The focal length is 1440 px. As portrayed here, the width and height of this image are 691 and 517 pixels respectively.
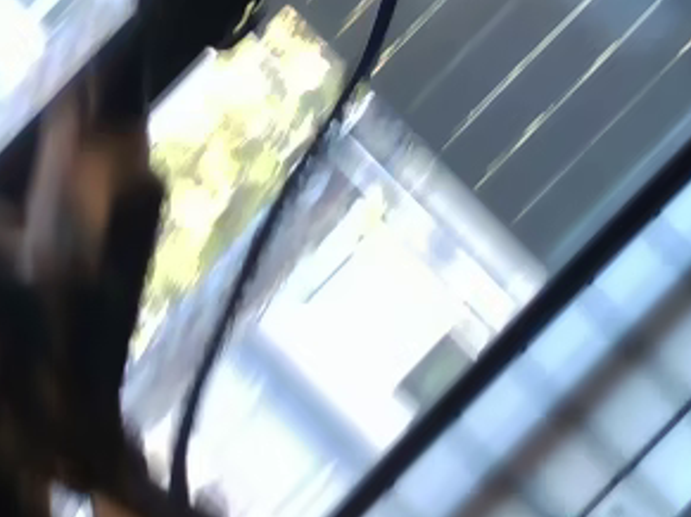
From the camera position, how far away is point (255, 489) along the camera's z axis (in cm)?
298.1

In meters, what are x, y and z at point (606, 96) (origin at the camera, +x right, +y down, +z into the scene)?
(0.525, -0.329, 2.953)

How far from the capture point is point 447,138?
2.991 m

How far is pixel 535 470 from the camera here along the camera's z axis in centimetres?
276.4

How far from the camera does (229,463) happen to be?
9.802 ft

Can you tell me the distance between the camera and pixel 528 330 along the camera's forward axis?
267.8 cm

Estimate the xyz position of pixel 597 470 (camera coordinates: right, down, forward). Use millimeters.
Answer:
(461, 389, 2753)

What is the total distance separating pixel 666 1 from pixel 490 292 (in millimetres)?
683

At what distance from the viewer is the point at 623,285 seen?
106.68 inches

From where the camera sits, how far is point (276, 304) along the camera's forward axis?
117.49 inches

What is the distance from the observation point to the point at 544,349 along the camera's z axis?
272.6 cm

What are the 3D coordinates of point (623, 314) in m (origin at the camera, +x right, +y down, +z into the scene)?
(0.506, 0.100, 2.714)

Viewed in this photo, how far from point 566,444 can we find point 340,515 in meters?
0.439

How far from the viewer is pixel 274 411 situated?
2.981m
